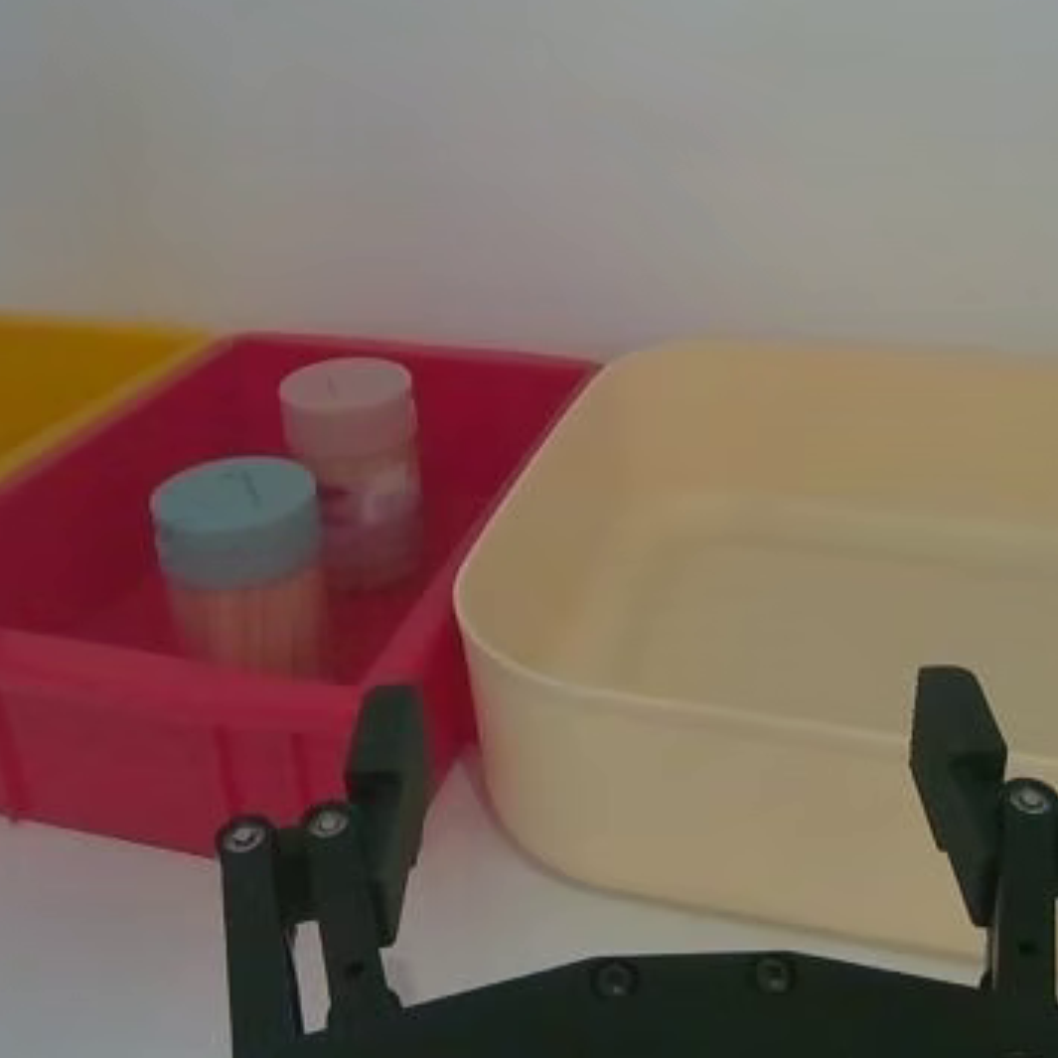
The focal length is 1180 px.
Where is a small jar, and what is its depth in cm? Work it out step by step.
Location: (239, 523)
Edge pixels: (165, 572), (320, 563)
Span in the image = sqrt((320 - 165)**2 + (572 - 563)**2) = 155 px
Physical span ~ 4.5 cm
Distance from the camera = focal length * physical span / span in the image = 1180 * 4.5 / 155 = 34.3 cm
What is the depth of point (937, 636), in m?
0.438
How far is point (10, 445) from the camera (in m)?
0.574
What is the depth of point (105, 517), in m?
0.443
